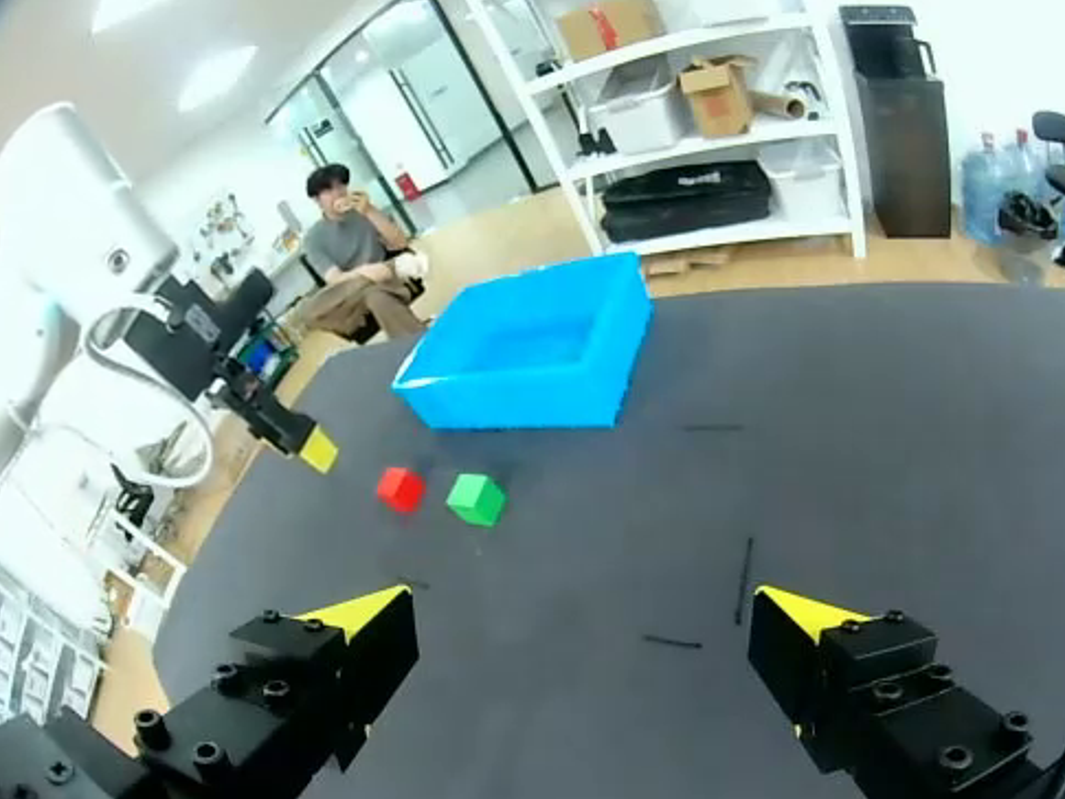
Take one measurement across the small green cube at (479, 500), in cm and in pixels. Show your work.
Actual size ≈ 4.5 cm
Edge pixels: (453, 487), (502, 511)
Apparent size = √((502 - 453)² + (511 - 487)²) = 55 px
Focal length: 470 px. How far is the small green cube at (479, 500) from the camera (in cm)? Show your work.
Depth = focal length × actual size / apparent size = 470 × 4.5 / 55 = 38.5 cm
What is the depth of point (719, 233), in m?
1.690
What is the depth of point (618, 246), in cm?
191.3
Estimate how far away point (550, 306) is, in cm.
49.8
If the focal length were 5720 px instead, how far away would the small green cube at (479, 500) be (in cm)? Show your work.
Depth = focal length × actual size / apparent size = 5720 × 4.5 / 55 = 468.0 cm
